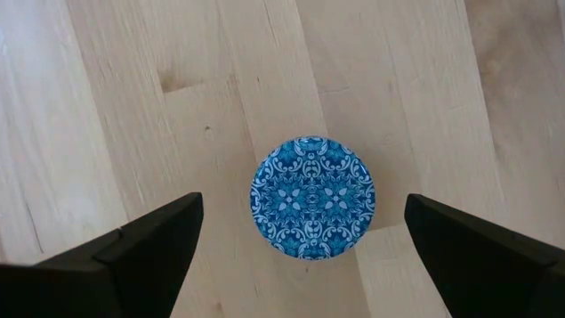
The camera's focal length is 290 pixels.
distance camera to the blue patterned tin near column 313, row 196 (mm): 140
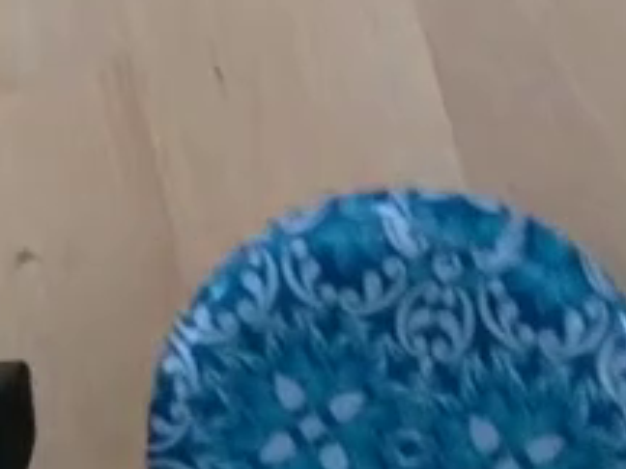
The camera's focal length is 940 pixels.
distance camera to the spot at column 557, row 343 (mm): 103
